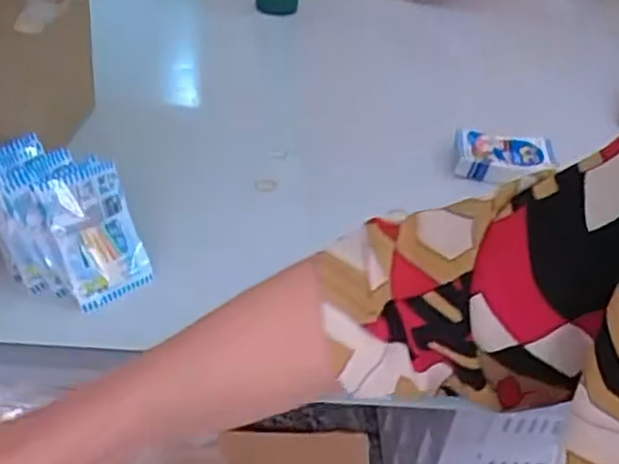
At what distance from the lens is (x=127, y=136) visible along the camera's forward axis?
1.348 m

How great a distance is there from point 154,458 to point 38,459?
0.090 meters

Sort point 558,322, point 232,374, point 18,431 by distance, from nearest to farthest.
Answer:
point 558,322 < point 18,431 < point 232,374

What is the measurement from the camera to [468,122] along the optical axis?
2.022m

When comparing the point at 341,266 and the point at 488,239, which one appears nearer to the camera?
the point at 488,239

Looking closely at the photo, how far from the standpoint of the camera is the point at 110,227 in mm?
562

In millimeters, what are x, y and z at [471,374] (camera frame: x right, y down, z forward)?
(77, 68, 337)

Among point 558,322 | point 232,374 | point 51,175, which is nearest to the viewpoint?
point 558,322

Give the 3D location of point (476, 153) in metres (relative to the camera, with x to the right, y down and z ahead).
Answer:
(0.194, -0.091, 0.827)

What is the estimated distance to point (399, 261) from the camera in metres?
0.341

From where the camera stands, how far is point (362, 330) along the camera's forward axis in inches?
13.94

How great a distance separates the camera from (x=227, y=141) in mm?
1579

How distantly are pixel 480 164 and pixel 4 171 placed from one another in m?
0.486

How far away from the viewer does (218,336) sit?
0.356m

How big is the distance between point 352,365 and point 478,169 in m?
0.476

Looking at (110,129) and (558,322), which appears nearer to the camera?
(558,322)

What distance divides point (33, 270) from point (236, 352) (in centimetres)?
27.5

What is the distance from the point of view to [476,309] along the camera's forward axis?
0.314 metres

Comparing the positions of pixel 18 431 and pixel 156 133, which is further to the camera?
pixel 156 133

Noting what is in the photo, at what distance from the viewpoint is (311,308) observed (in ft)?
1.187

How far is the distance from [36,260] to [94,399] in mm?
253

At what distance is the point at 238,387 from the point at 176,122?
3.545 feet

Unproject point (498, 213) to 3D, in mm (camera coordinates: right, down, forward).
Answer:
(85, -8, 318)
